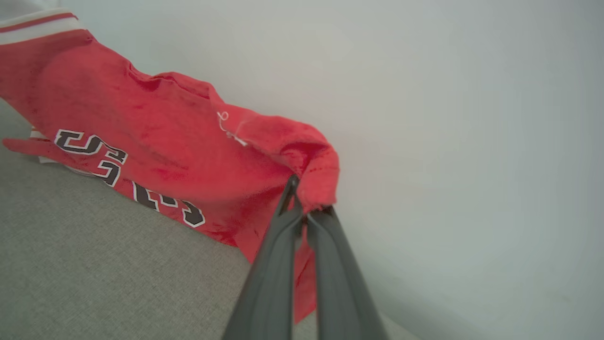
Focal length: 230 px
the point at x=518, y=80 observed depth (m) ... 0.199
the point at x=206, y=37 vs the point at x=413, y=41 nearer ... point at x=413, y=41
nearer of the point at x=211, y=41 and the point at x=45, y=47 ... point at x=45, y=47
the point at x=184, y=257 / the point at x=206, y=37 distance (m) ... 0.278
the point at x=368, y=107 z-depth (m) ... 0.265
the point at x=184, y=257 depth estimate (m) ... 0.235
d(the point at x=211, y=41, the point at x=45, y=47) (m) ... 0.172
